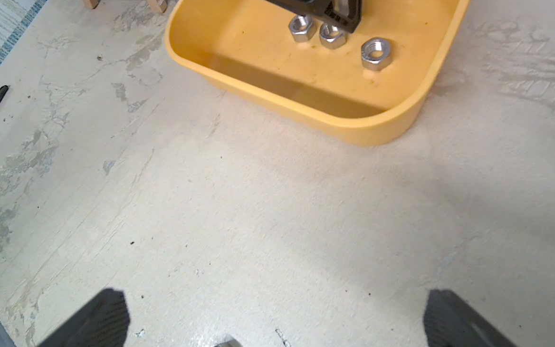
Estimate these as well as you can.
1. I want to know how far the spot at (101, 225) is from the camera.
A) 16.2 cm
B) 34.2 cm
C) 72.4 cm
B) 34.2 cm
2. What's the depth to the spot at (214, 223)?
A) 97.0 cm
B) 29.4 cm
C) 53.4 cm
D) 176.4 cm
B) 29.4 cm
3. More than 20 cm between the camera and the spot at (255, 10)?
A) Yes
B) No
A) Yes
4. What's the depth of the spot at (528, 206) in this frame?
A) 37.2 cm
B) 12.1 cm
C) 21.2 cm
C) 21.2 cm
